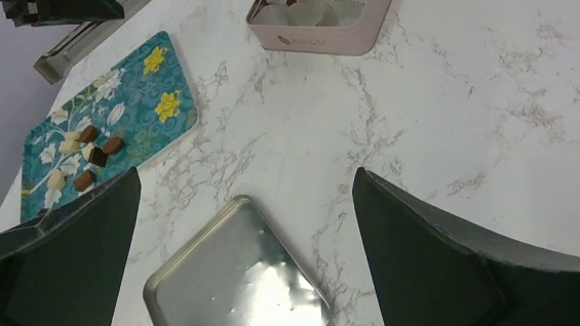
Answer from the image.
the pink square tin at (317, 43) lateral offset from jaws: right by 3.8 in
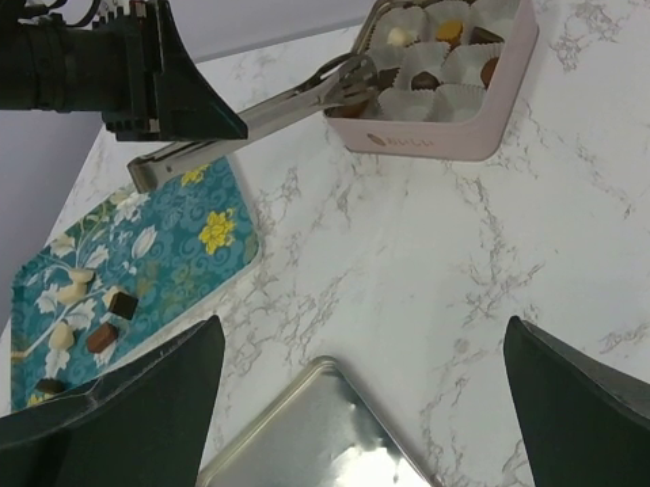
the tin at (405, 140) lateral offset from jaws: right by 1.6 in
